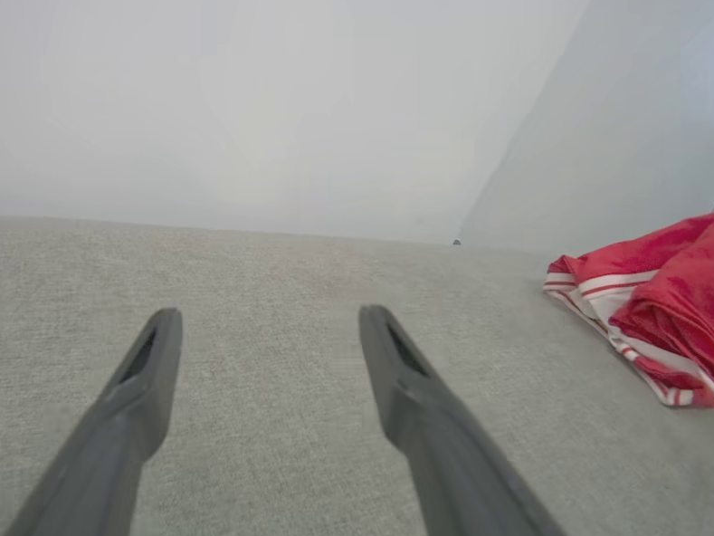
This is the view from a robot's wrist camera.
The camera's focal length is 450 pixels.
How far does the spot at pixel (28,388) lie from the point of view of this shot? Roughly 172 millimetres from the viewpoint.
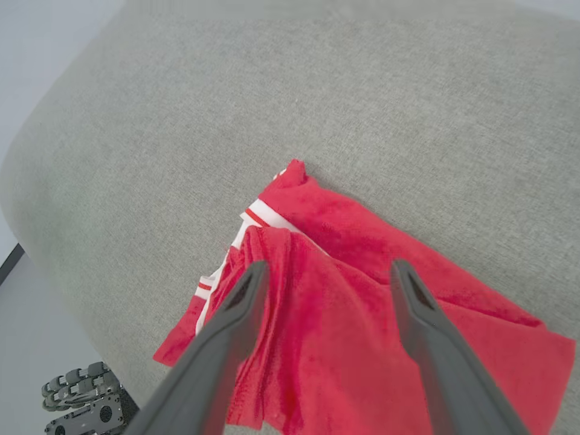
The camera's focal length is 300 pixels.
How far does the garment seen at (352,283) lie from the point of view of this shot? Roughly 152 millimetres from the viewpoint.
